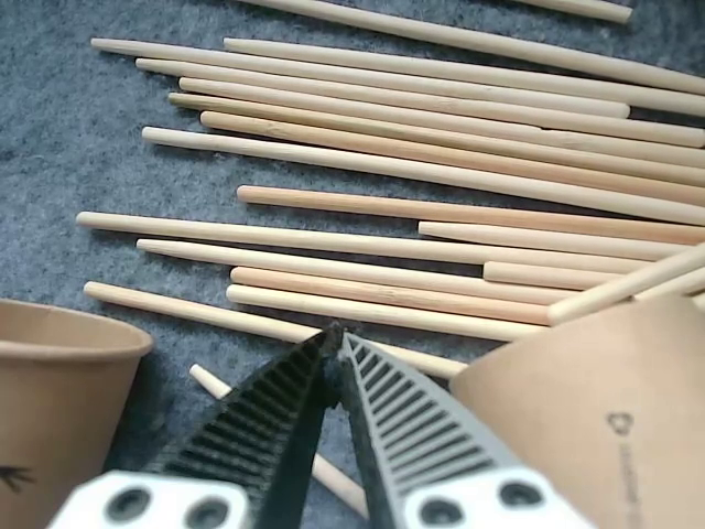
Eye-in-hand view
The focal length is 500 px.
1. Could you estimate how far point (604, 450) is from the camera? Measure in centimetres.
It's about 8.0 centimetres away.
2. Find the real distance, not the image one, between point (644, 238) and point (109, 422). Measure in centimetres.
They're about 15.8 centimetres apart.
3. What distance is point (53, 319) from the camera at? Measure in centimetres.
Roughly 16.7 centimetres.
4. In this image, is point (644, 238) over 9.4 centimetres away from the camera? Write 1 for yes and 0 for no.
1
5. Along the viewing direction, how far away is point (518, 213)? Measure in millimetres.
Somewhere near 148 millimetres.
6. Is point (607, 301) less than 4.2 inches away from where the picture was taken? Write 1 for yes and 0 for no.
0
